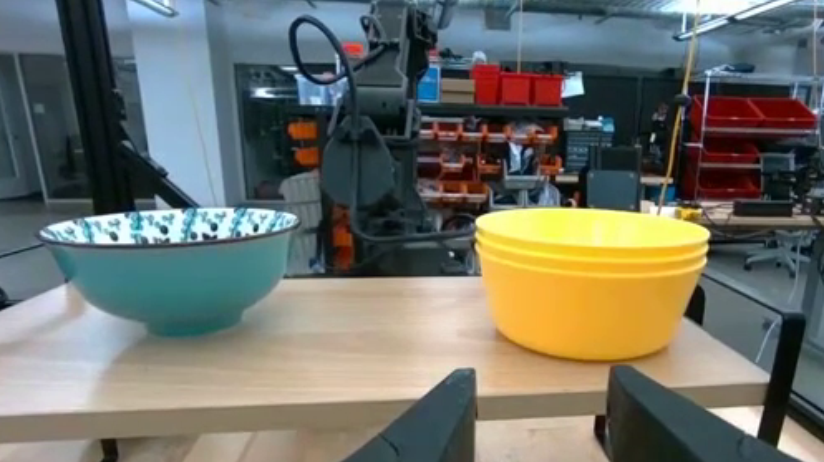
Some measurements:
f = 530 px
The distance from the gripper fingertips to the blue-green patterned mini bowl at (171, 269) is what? About 21.8 cm from the blue-green patterned mini bowl at (171, 269).
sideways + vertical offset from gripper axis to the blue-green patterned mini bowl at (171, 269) The sideways and vertical offset from the gripper's axis to the blue-green patterned mini bowl at (171, 269) is 16.2 cm left and 2.2 cm down.
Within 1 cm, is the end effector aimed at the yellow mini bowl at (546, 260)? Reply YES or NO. NO
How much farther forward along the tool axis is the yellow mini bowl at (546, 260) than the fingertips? Roughly 14.1 cm ahead of the tips.
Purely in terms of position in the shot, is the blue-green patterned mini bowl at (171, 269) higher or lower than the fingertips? In the shot, the blue-green patterned mini bowl at (171, 269) appears higher than the fingertips.
